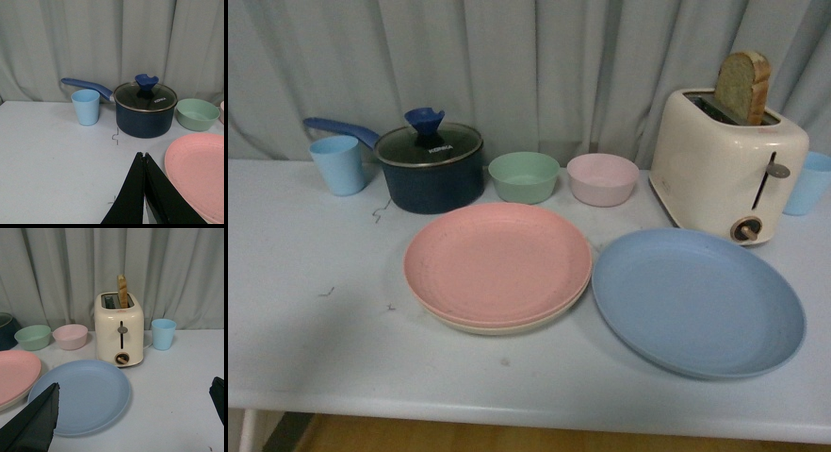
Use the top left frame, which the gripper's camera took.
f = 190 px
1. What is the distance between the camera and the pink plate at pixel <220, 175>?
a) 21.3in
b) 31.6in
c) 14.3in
c)
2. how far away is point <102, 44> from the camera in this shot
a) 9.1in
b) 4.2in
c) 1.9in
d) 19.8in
d)
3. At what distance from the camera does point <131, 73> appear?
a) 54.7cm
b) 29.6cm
a)
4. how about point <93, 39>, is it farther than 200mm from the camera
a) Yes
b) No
a)
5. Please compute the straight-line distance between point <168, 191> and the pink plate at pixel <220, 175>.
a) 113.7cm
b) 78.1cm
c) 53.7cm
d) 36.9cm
d)
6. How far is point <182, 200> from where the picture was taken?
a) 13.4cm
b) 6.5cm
b)
